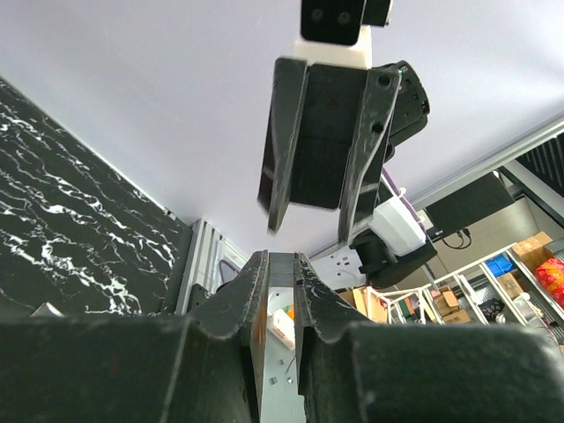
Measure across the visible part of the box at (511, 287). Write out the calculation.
Actual span ≈ 20.9 cm
Opposite edges: (504, 275), (517, 295)
Apparent span = sqrt((517 - 504)^2 + (295 - 275)^2) = 24 px
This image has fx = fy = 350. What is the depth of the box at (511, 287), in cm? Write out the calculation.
Distance = focal length * actual span / apparent span = 350 * 20.9 / 24 = 304.8 cm
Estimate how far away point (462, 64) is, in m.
0.68
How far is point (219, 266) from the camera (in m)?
0.84
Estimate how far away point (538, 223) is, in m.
3.30
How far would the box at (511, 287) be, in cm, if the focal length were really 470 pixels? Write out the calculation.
Distance = focal length * actual span / apparent span = 470 * 20.9 / 24 = 409.3 cm
